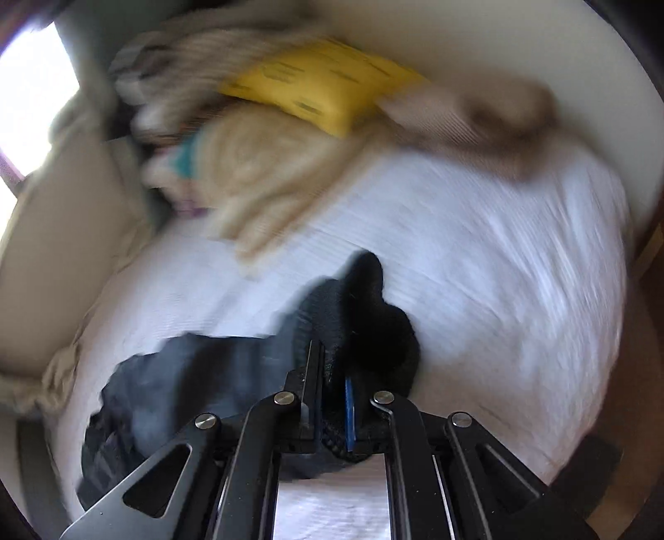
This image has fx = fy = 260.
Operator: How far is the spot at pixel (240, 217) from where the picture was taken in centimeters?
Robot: about 36.2 centimeters
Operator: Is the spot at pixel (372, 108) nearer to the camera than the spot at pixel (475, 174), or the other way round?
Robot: the spot at pixel (475, 174)
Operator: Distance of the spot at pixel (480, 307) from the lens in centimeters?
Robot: about 18.8 centimeters
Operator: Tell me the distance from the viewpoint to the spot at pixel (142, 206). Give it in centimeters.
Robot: about 56.4 centimeters
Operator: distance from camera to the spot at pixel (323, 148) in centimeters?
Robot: about 34.4 centimeters
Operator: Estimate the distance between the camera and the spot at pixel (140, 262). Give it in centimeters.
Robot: about 60.0 centimeters
